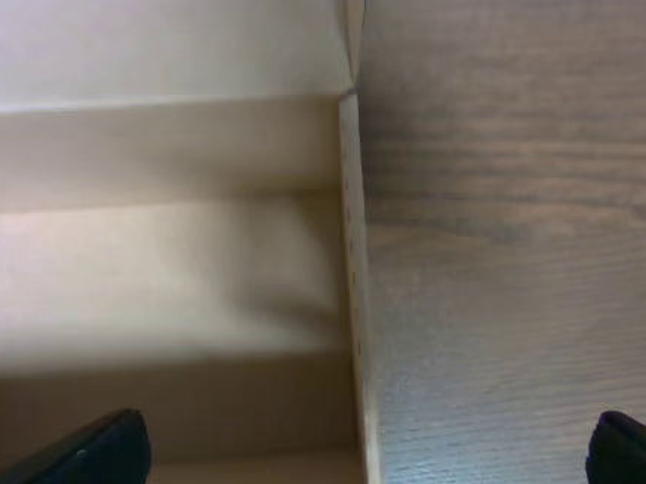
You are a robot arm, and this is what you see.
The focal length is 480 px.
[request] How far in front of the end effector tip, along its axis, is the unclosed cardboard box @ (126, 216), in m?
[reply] 0.163 metres
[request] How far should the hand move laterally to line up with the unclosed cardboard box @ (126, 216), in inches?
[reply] 4.8 inches to the left
